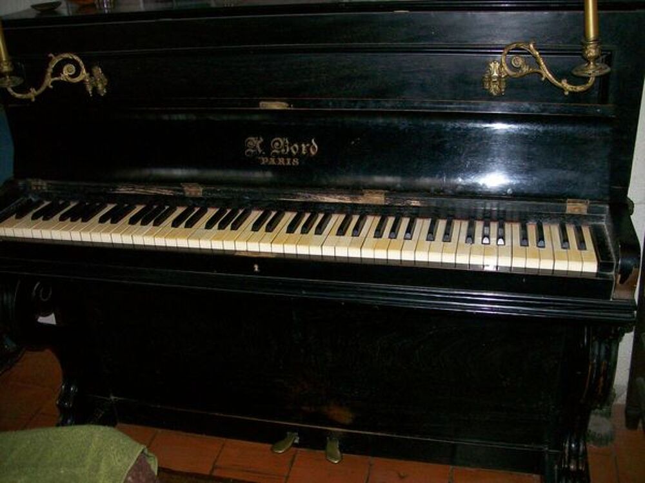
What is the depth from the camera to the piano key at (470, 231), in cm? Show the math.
Edge pixels: (472, 220), (469, 244)
Real span across the line of sight ≈ 4.5 cm
Span in pixels = √((472 − 469)² + (244 − 220)²) = 24 px
Focal length ≈ 670 px
Depth = focal length × real span / span in pixels = 670 × 4.5 / 24 = 125.6 cm
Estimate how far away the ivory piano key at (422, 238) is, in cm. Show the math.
Edge pixels: (424, 218), (421, 261)
Real span across the line of sight ≈ 7.8 cm
Span in pixels = √((424 − 421)² + (261 − 218)²) = 43 px
Depth = focal length × real span / span in pixels = 670 × 7.8 / 43 = 121.5 cm
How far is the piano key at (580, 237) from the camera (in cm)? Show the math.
Edge pixels: (577, 225), (582, 250)
Real span across the line of sight ≈ 4.5 cm
Span in pixels = √((582 − 577)² + (250 − 225)²) = 25 px
Depth = focal length × real span / span in pixels = 670 × 4.5 / 25 = 120.6 cm
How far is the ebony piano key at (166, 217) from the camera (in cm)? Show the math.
Edge pixels: (154, 226), (176, 206)
Real span across the line of sight ≈ 6.0 cm
Span in pixels = √((176 − 154)² + (226 − 206)²) = 30 px
Depth = focal length × real span / span in pixels = 670 × 6.0 / 30 = 134.0 cm
